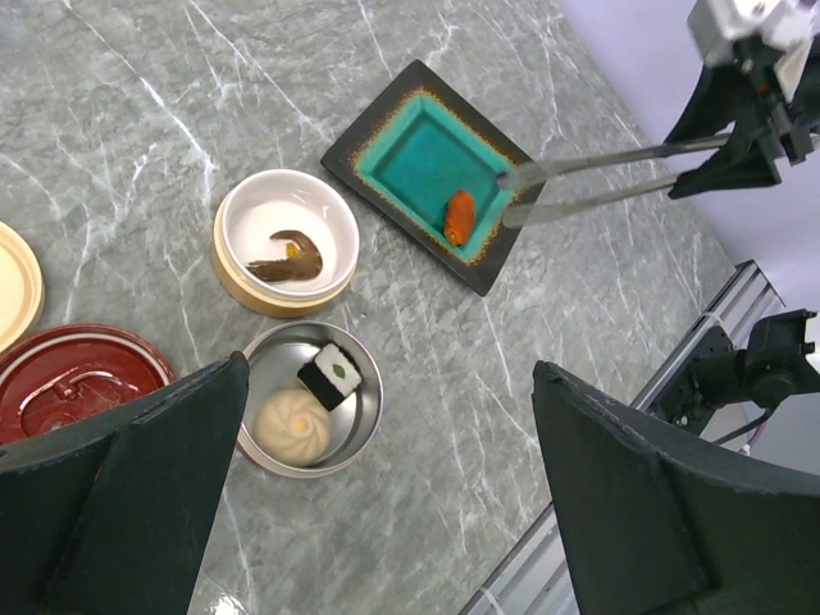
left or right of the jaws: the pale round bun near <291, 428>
The pale round bun near <291, 428>? left.
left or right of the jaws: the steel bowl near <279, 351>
The steel bowl near <279, 351>? left.
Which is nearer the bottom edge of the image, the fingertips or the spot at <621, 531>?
The spot at <621, 531> is nearer the bottom of the image than the fingertips.
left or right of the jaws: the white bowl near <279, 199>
The white bowl near <279, 199>? left.
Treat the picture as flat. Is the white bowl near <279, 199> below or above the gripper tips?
The white bowl near <279, 199> appears above the gripper tips in the picture.
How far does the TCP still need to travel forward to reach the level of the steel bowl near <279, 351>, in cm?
Roughly 14.6 cm.
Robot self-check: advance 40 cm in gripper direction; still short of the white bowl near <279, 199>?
No.
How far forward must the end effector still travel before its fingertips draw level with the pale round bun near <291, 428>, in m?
Roughly 0.081 m.
